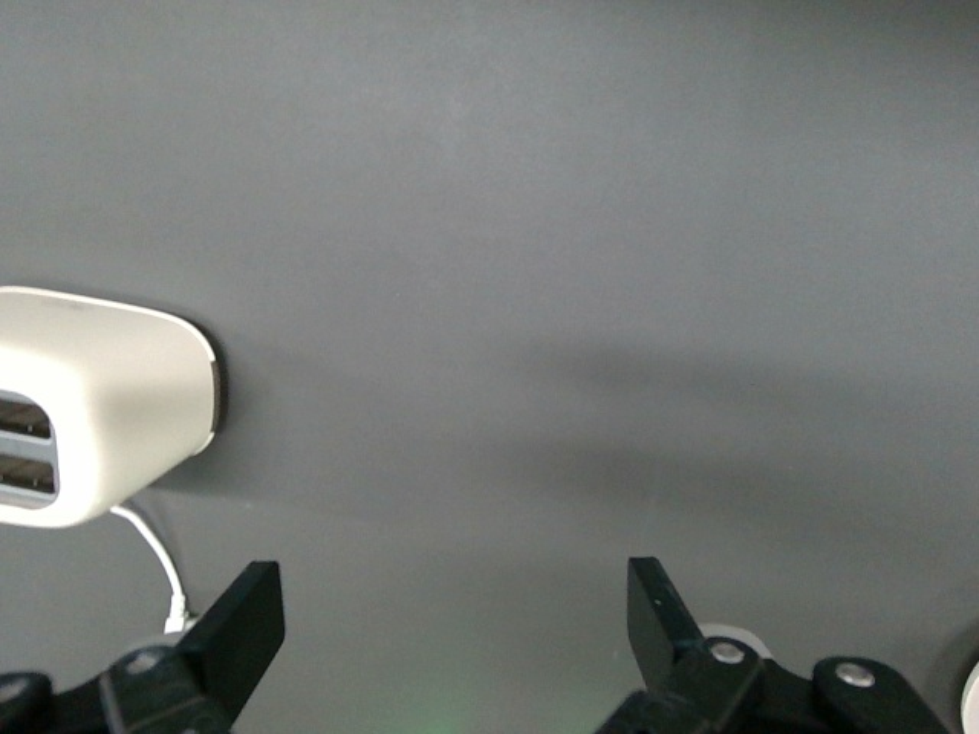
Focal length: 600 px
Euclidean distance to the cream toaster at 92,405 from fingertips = 356 mm
